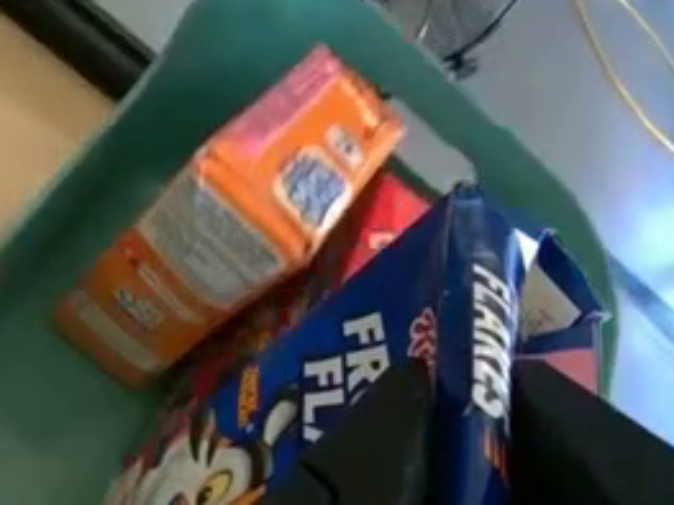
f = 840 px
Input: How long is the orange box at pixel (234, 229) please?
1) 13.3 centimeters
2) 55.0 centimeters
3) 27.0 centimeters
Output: 1)
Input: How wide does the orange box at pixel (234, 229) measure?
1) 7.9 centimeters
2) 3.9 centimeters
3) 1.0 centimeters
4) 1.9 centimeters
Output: 2)
